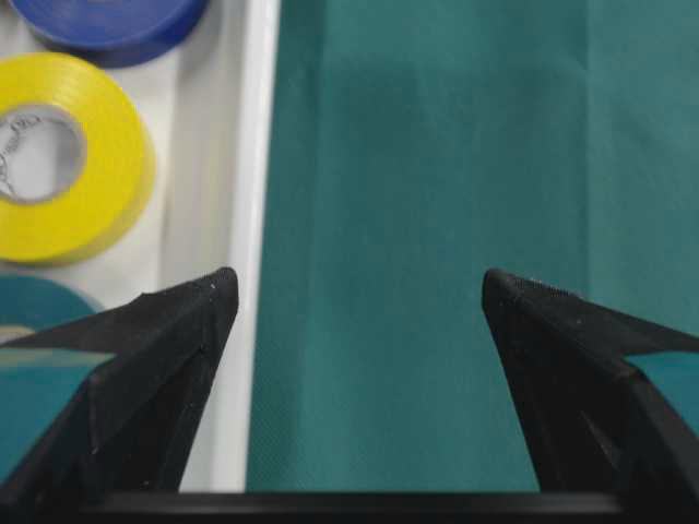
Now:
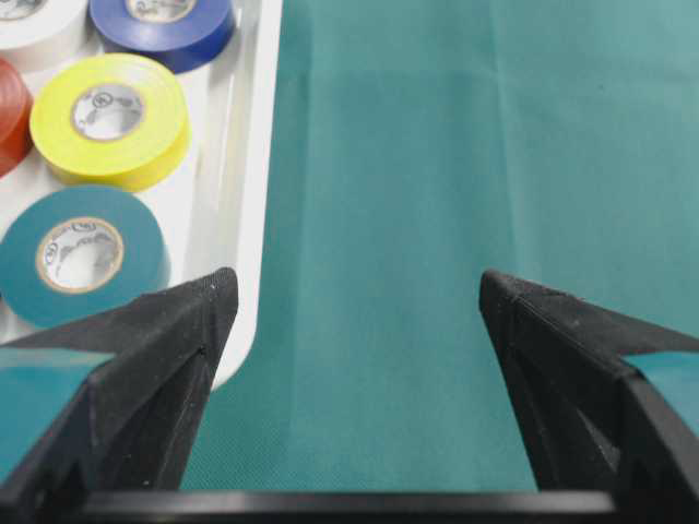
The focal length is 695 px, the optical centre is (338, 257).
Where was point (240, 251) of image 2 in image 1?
[222, 420]
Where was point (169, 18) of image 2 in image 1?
out of view
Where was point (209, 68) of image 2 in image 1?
[175, 57]
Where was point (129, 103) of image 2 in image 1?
[63, 126]
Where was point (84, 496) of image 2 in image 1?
on the gripper
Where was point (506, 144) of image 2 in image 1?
[591, 187]
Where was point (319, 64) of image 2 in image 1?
[334, 50]
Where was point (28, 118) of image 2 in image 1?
out of view
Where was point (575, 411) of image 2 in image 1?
on the gripper
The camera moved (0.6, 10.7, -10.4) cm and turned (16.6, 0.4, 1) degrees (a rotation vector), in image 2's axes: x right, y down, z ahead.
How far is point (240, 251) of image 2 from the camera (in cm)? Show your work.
Match in image 1: (222, 420)
Lens distortion: small
With the camera's turn undone = (222, 420) rotated by (-16.6, -0.4, -1) degrees = (208, 658)
Shift in y = 658 − 251 = 407 px
Pixels from centre = 658 − 257 = 401 px
Depth = (focal length × move down − pixels from centre × move ahead) / shift = (695 × 10.7 − 401 × (-10.4)) / 407 = (7436.5 − (-4170.4)) / 407 = 11606.9 / 407 = 28.5 cm
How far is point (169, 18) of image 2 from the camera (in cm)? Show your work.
Match in image 1: out of view, so can't triangulate
Estimated depth ≈ 37.0 cm
